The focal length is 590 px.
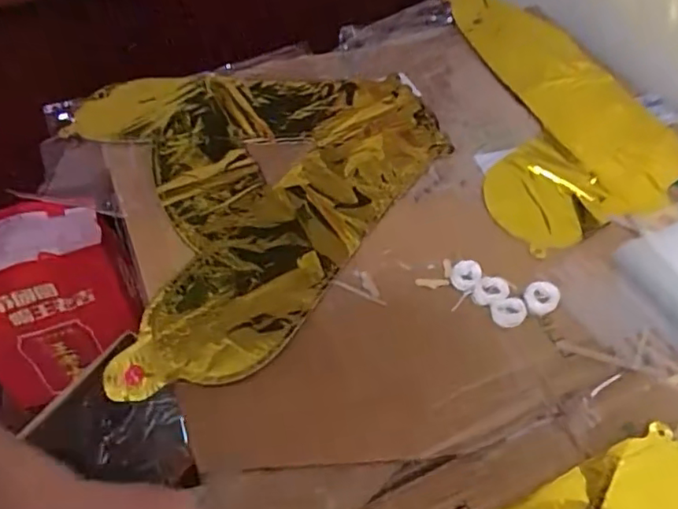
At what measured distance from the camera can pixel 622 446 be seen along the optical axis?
0.40 meters

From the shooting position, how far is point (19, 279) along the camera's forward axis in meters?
0.98

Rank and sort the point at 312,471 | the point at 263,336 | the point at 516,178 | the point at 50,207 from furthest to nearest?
the point at 50,207 → the point at 516,178 → the point at 263,336 → the point at 312,471

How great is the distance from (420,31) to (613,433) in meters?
0.52

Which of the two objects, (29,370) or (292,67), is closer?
(292,67)

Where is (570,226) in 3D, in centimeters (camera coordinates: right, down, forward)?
(21.2, -2.6, 53.6)

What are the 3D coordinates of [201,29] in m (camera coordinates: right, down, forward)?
(-0.283, -0.464, 1.210)

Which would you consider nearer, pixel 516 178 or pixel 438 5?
pixel 516 178

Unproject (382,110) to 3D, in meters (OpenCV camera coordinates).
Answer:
(0.046, -0.153, 0.625)

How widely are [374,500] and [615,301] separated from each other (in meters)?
0.25

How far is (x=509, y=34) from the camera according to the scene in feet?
2.42

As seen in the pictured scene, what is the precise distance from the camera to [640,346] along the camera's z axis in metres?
0.45

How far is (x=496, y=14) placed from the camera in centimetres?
74.5

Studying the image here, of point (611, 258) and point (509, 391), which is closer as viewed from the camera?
point (509, 391)

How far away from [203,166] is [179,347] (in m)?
0.20

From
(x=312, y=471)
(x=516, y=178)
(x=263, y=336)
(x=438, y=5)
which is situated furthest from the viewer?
(x=438, y=5)

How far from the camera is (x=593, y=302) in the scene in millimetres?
473

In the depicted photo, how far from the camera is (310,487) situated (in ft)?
1.29

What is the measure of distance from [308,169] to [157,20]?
2.524 feet

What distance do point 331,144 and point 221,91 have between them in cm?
14.7

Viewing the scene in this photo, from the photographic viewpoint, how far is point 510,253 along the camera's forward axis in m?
0.51

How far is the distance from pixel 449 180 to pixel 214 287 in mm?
242

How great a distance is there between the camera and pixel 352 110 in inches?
24.68
